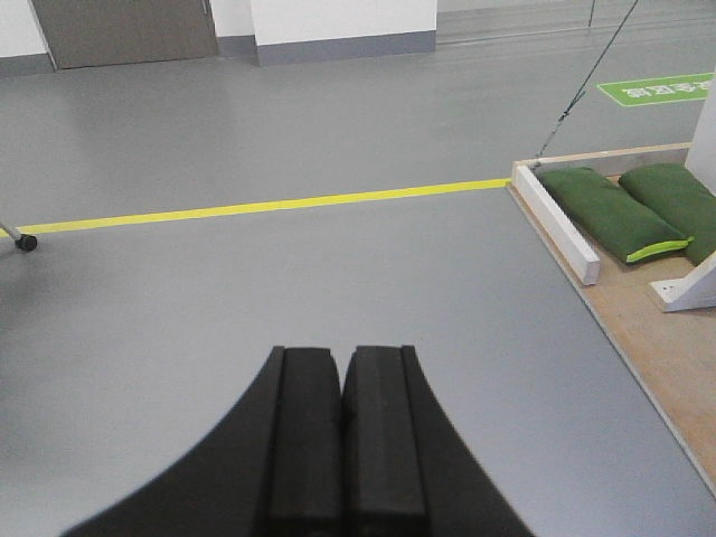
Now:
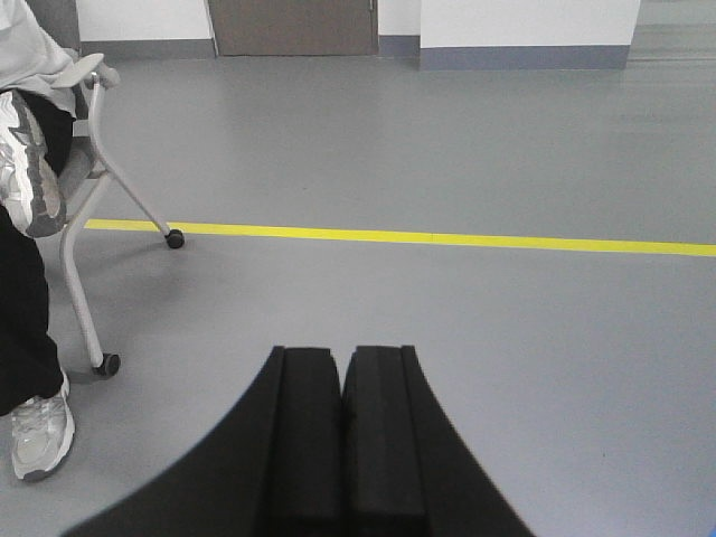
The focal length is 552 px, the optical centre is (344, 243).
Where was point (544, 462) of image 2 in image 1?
hidden
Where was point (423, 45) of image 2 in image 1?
[259, 43]
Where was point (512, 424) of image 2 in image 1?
[344, 336]
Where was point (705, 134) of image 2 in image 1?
[495, 98]
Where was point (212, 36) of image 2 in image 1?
[47, 50]
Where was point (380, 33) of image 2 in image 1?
[218, 35]
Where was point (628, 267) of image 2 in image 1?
[433, 207]
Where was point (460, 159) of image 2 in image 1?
[298, 140]
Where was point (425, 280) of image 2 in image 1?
[271, 241]
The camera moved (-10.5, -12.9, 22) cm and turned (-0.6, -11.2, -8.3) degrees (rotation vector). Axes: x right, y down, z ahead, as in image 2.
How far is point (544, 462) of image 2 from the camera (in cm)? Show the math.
In image 1: hidden, so can't triangulate
Depth by eye ~ 103.4 cm
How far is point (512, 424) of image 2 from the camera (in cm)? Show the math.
In image 1: (344, 336)
Lens distortion: small
Without the rotation = (344, 336) rotated by (0.6, 11.2, 8.3) degrees = (439, 339)
Shift in y = 339 - 424 = -85 px
Pixels from centre = 339 - 243 = 96 px
Depth = (focal length * move down - pixels from centre * move ahead) / shift = (552 * (-12.9) - 96 * 22) / (-85) = (-7120.8 - 2112) / (-85) = -9232.8 / (-85) = 108.6 cm
